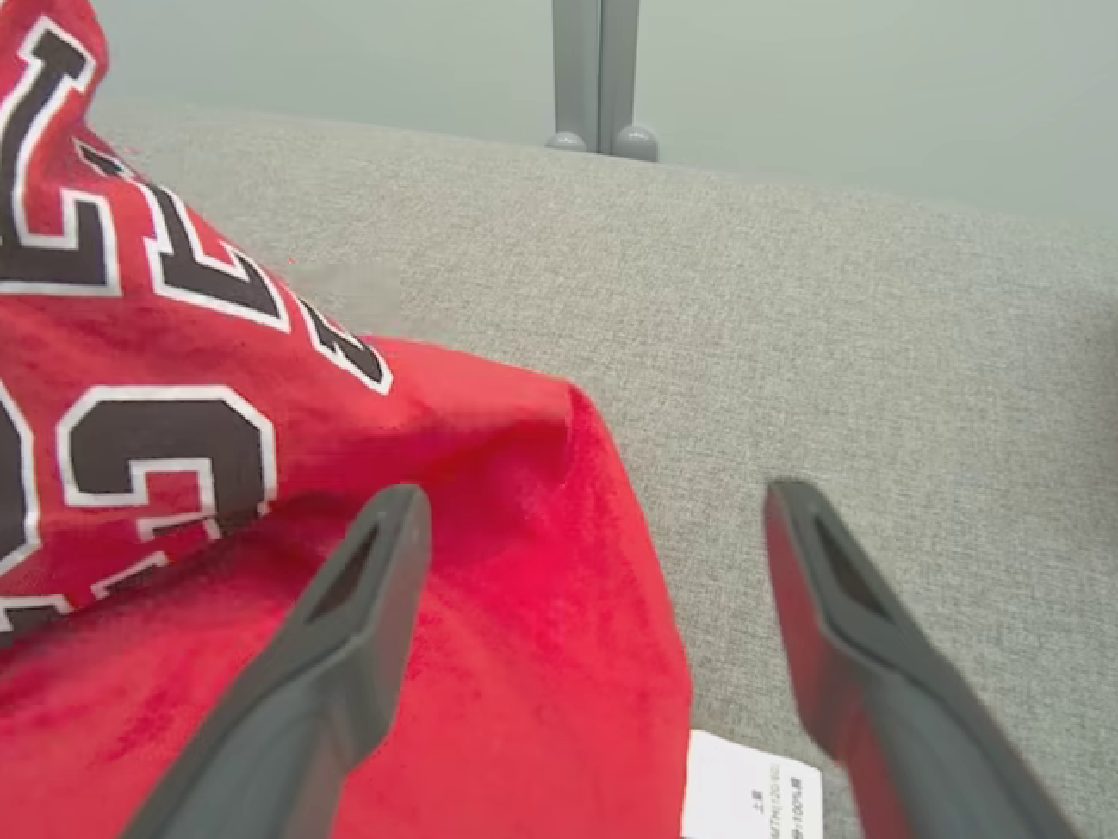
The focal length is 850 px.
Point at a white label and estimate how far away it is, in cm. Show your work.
Pixel: (751, 815)
Edge pixels: (686, 783), (822, 825)
Span in the image = sqrt((822 - 686)^2 + (825 - 783)^2) = 142 px
Actual span: about 3.1 cm
Distance from the camera = focal length * actual span / span in the image = 850 * 3.1 / 142 = 18.6 cm
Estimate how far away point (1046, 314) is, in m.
0.317
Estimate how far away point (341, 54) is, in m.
0.729
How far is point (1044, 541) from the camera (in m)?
0.234
